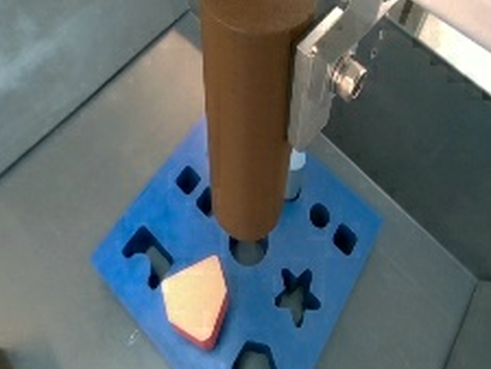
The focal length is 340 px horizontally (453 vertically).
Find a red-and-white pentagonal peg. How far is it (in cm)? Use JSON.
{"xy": [195, 298], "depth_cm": 29.4}
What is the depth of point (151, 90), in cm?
50.8
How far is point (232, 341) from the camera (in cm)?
32.8
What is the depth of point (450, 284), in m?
0.40
